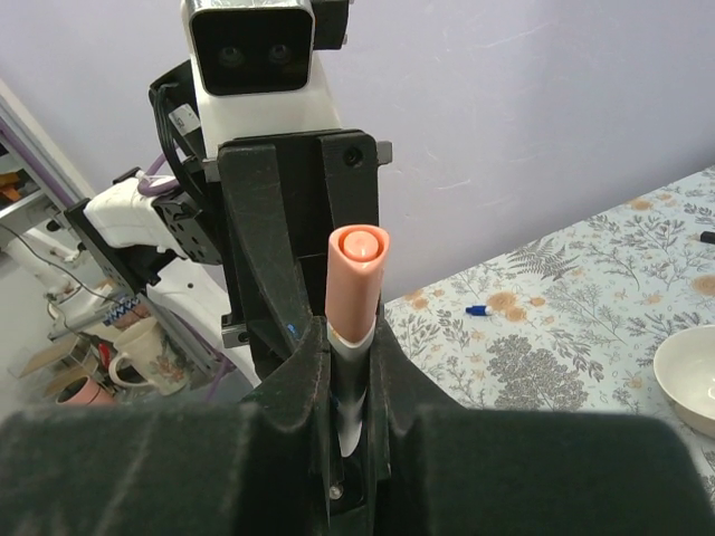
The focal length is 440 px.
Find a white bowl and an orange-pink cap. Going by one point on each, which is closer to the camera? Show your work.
White bowl: at (684, 362), depth ≈ 44.6 cm
Orange-pink cap: at (359, 248), depth ≈ 8.6 cm
Compare the depths: 8.6 < 44.6
Closer: orange-pink cap
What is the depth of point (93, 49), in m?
0.594
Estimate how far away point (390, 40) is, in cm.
63.3
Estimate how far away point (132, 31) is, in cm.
58.9
